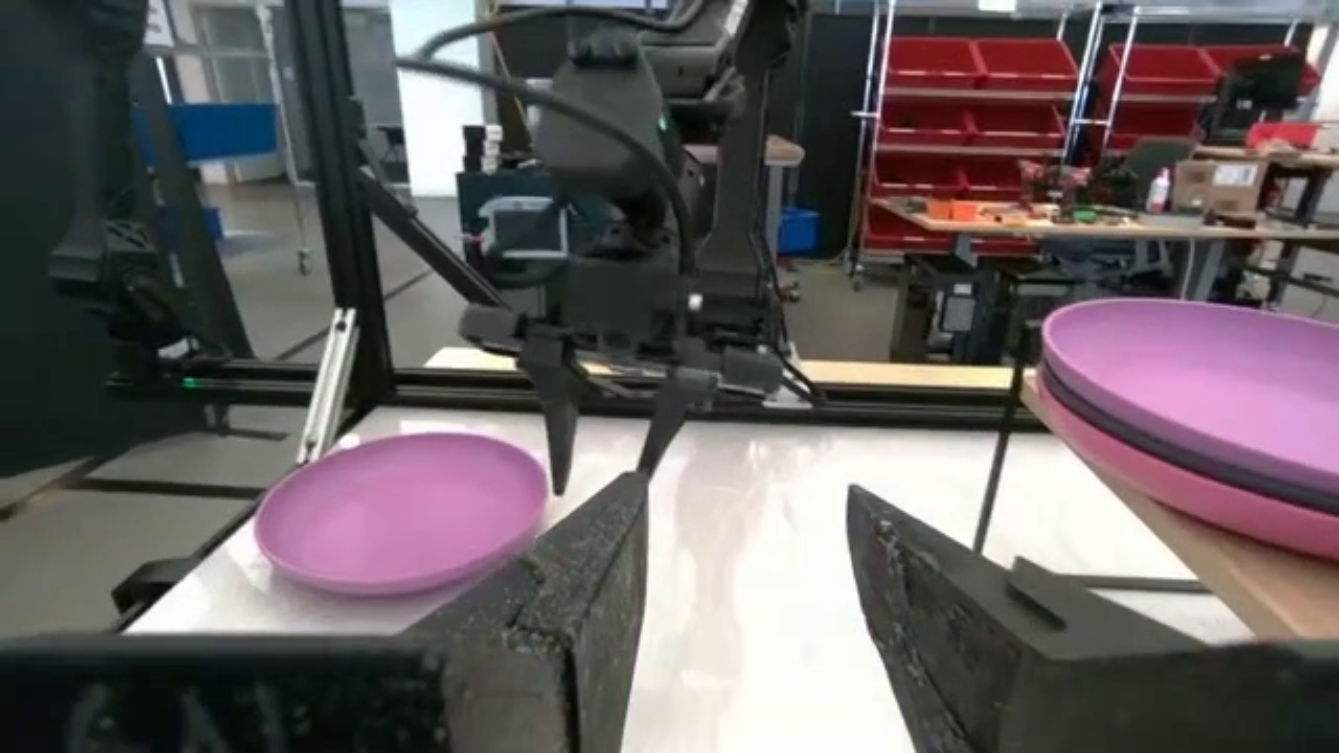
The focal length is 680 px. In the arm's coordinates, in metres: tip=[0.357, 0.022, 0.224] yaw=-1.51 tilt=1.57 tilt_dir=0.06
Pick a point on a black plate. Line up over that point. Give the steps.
Black plate: pixel (1289, 492)
Spot straight below the gripper: below the image
Gap right in the image: about 0.188 m
Gap up in the image: about 0.095 m
Image right, in the arm's axes = (cos(yaw), sin(yaw)) = (cos(-1.51), sin(-1.51)) = (0.061, -0.998)
Image up, in the arm's axes = (-sin(yaw), cos(yaw)) = (0.998, 0.061)
Move = gap right * image right + gap up * image up = 0.188 * (0.061, -0.998) + 0.095 * (0.998, 0.061) = (0.106, -0.182) m
Target = tip + move = (0.357, 0.022) + (0.106, -0.182) = (0.463, -0.160) m
Distance to move = sqrt(0.106^2 + (-0.182)^2) = 0.211 m
Already lined up (within 0.02 m)? 0.211 >= 0.02, so no
